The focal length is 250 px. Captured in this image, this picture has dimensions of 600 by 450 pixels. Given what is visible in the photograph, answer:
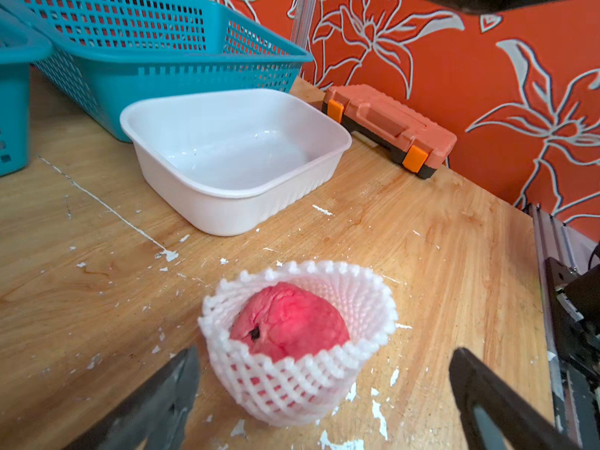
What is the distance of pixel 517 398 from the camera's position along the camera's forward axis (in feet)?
0.21

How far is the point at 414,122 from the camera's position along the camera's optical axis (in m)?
0.51

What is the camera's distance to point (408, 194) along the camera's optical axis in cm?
41.3

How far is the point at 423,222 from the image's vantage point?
1.206 feet

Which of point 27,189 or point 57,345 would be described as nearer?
point 57,345

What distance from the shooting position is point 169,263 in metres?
0.23

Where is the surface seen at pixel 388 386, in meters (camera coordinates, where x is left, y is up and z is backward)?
(-0.072, -0.120, -0.198)

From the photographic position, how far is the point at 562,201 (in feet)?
1.63

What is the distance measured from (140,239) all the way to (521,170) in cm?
71.8

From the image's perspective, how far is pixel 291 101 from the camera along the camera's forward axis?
15.30 inches

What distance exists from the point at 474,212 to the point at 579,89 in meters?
0.31

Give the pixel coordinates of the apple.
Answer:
(289, 319)

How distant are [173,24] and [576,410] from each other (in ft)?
2.46

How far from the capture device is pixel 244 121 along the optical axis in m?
0.37

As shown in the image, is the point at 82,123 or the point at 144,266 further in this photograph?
the point at 82,123

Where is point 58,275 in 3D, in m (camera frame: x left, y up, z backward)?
(0.172, -0.034, -0.203)

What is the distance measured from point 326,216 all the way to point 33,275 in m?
0.26

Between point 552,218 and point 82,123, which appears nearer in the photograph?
point 82,123
